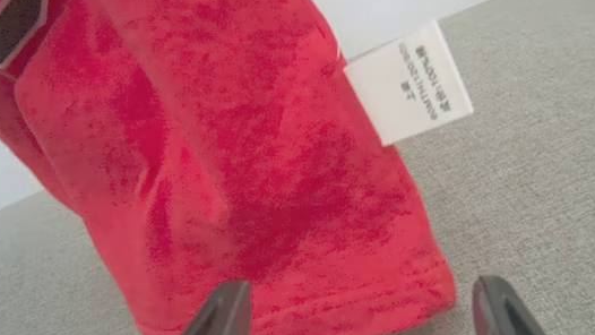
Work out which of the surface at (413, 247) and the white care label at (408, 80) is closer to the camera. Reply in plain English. Between the surface at (413, 247) and the white care label at (408, 80), the one closer to the camera is the white care label at (408, 80).
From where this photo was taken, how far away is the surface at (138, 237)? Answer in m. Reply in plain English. Looking through the camera, the surface at (138, 237) is about 0.206 m away.
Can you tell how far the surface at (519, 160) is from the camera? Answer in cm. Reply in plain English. The range from the camera to the surface at (519, 160) is 24.5 cm.
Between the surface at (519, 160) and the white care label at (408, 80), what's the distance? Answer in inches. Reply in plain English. A straight line from the surface at (519, 160) to the white care label at (408, 80) would be 4.5 in long.
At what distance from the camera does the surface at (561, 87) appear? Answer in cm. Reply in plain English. The z-distance from the camera to the surface at (561, 87) is 28.7 cm.
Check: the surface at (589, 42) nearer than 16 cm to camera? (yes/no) no
